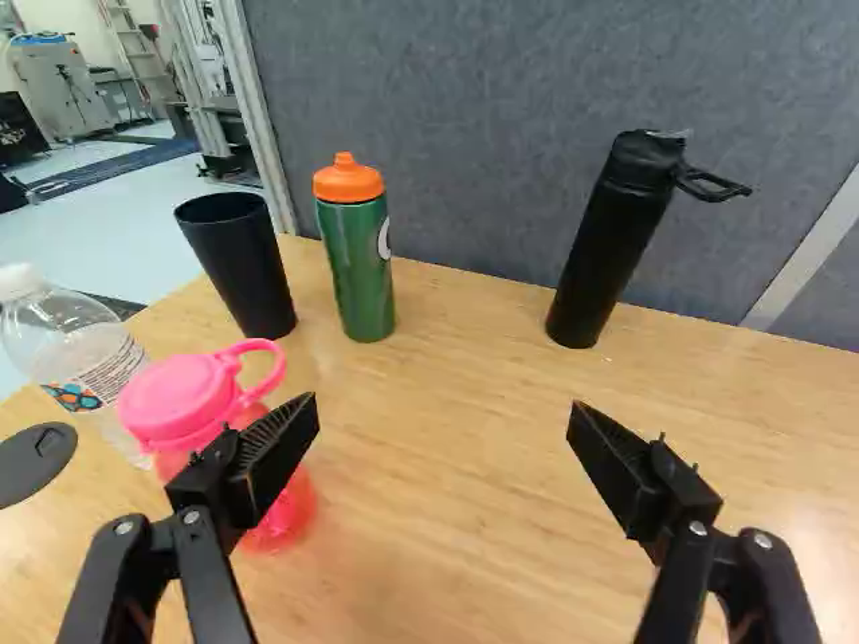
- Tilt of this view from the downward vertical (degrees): 49
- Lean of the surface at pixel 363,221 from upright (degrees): 4
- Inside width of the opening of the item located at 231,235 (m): 0.083
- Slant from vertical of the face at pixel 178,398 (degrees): 80
